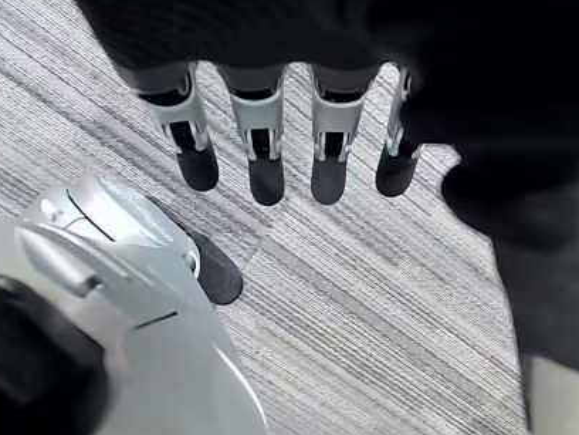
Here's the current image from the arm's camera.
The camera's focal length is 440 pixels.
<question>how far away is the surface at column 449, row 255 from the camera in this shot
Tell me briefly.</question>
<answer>Roughly 61.5 centimetres.</answer>
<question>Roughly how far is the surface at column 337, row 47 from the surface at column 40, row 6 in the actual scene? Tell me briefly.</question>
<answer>Roughly 58.5 centimetres in a straight line.</answer>
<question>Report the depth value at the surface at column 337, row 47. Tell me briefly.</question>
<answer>Close to 7.8 centimetres.</answer>
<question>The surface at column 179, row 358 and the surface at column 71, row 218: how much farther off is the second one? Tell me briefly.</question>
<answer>14.5 centimetres more distance.</answer>
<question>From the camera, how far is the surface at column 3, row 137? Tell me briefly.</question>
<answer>Close to 52.8 centimetres.</answer>
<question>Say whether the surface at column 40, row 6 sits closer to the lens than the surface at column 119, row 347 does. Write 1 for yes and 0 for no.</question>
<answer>0</answer>
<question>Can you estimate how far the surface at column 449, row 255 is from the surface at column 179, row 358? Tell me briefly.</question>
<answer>Best guess: 53.6 centimetres.</answer>
